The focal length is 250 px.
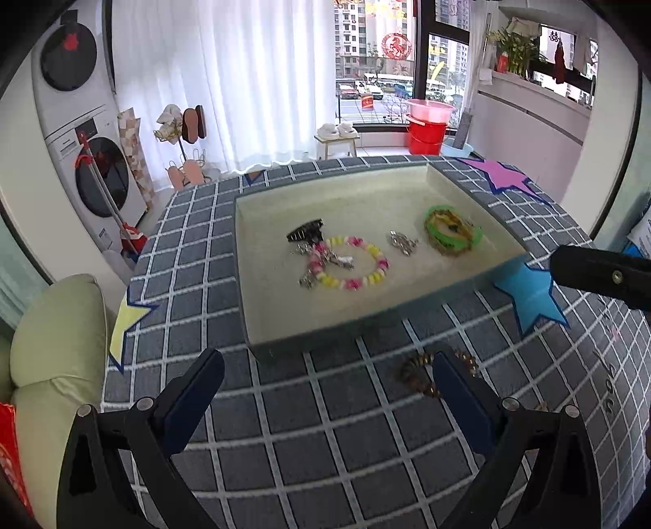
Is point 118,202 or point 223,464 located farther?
point 118,202

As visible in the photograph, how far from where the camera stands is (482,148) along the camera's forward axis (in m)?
1.612

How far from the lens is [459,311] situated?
0.205 m

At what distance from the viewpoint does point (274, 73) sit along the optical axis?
1210 millimetres

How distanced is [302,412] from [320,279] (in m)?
0.114

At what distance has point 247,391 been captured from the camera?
16.8 cm

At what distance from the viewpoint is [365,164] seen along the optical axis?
400 mm

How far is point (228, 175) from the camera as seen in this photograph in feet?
5.530

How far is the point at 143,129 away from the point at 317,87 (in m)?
1.309

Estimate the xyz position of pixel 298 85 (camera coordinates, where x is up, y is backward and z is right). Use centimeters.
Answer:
(129.4, -131.2, -19.9)

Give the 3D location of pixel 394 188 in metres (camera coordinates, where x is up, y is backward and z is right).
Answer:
(0.129, -0.338, 0.096)

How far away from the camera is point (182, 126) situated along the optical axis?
117.8 cm

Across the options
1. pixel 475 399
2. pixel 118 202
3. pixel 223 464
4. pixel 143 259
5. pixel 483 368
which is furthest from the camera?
pixel 118 202

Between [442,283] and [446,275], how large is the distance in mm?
12

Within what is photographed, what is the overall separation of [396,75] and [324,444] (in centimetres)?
224.1

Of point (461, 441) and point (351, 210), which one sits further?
point (351, 210)

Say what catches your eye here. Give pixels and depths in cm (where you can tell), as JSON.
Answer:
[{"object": "pink-and-yellow bead bracelet", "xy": [379, 265]}, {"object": "yellow star", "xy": [126, 326], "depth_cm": 20.6}, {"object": "shallow cream tray", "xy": [265, 318], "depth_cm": 20.7}, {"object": "brown bead bracelet", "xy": [415, 372]}, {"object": "pale green cushion", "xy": [53, 366]}, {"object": "braided bracelet", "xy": [452, 236]}]

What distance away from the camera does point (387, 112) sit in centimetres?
171.4
